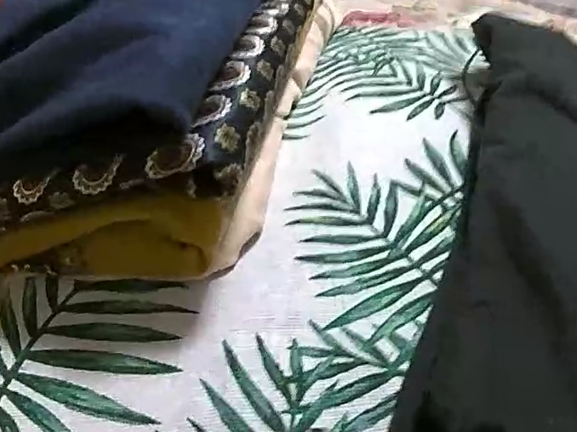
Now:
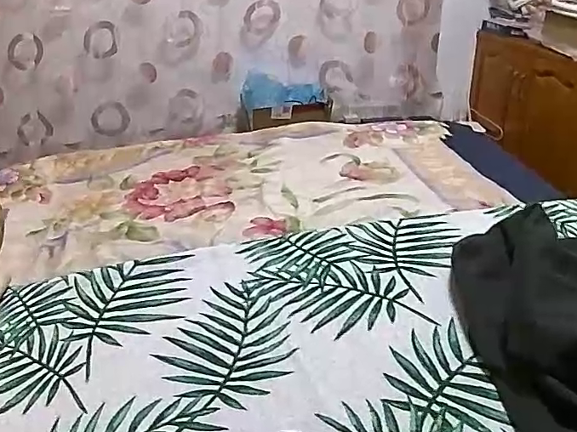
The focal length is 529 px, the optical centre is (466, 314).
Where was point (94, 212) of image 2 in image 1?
hidden
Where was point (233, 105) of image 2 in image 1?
out of view
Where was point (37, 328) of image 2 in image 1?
[397, 60]
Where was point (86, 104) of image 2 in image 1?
out of view
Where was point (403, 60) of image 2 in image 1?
out of view
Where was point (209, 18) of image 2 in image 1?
out of view
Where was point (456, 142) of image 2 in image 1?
out of view
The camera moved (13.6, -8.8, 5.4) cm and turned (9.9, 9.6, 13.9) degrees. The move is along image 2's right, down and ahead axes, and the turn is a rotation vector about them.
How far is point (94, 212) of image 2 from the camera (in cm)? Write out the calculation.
In image 1: hidden, so can't triangulate
Depth by eye: about 85.1 cm
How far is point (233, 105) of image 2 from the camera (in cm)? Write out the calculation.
In image 1: out of view, so can't triangulate
Depth by eye: about 174.4 cm
